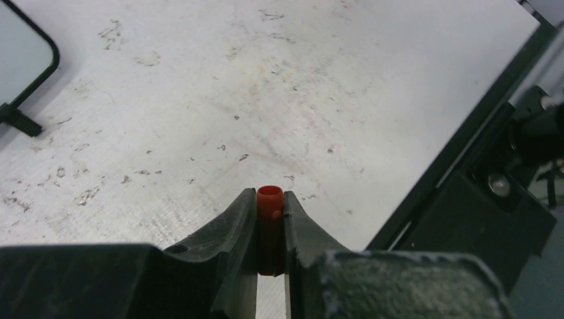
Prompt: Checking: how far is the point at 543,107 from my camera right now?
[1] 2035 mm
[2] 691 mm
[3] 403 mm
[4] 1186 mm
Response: [3]

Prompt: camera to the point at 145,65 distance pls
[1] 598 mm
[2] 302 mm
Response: [2]

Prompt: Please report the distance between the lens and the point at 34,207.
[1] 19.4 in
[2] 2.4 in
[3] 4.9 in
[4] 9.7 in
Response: [4]

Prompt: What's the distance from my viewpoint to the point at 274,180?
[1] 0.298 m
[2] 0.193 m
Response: [1]

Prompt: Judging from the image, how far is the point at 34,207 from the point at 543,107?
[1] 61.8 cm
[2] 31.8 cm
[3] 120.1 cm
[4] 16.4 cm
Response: [1]

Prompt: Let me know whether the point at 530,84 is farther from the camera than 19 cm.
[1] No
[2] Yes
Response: [2]

